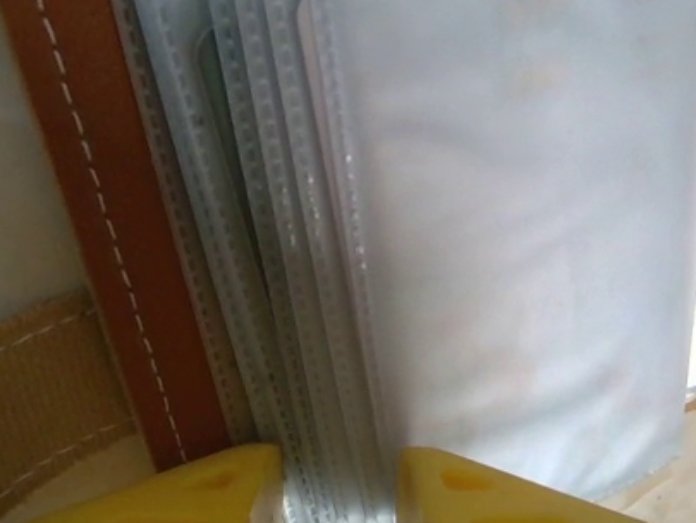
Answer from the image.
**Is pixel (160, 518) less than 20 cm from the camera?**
Yes.

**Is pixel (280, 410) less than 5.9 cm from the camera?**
No.

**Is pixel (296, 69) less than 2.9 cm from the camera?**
No.

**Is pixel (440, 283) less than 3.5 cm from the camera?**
No.

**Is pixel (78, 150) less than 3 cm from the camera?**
No.

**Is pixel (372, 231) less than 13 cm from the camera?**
Yes.

